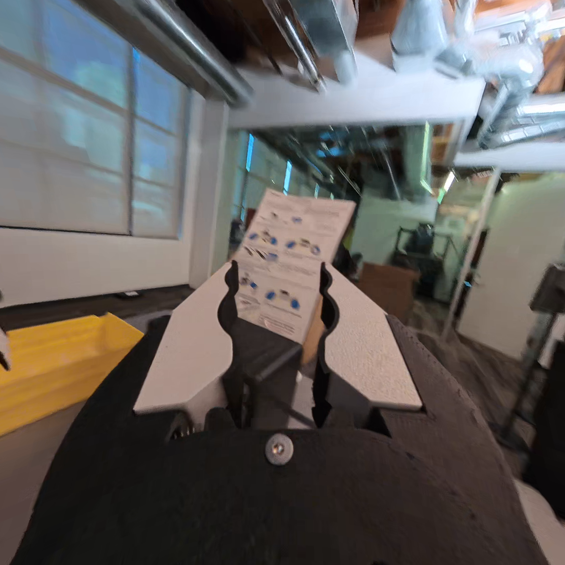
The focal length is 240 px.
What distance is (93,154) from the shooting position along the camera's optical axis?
2.532 meters

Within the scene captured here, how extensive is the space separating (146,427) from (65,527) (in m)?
0.018

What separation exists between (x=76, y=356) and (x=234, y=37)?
4.148 metres

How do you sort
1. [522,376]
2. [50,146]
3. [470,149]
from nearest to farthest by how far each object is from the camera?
[50,146] → [522,376] → [470,149]

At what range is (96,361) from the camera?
500 millimetres

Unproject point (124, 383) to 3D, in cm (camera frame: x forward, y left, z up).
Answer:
(6.7, 4.4, -2.9)

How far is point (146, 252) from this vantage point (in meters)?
3.206

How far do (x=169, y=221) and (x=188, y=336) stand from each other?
3827 mm

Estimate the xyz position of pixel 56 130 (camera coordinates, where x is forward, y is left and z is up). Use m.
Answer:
(2.248, 2.122, 1.428)

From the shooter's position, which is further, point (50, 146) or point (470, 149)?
point (470, 149)

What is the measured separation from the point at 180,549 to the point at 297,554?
0.062 ft

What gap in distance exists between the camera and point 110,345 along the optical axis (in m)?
0.685

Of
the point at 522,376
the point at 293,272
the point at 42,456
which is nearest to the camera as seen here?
the point at 42,456

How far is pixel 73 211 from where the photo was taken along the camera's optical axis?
2493mm

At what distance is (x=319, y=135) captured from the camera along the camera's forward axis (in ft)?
12.670

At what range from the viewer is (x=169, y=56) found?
112.23 inches

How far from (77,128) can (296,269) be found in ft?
10.140

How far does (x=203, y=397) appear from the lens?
0.065 metres

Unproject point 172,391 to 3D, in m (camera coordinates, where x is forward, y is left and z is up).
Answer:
(0.066, 0.030, -0.030)

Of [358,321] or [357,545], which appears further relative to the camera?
[358,321]

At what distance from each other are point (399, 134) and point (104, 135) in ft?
12.824

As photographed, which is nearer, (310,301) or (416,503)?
(416,503)

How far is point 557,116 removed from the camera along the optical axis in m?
2.330
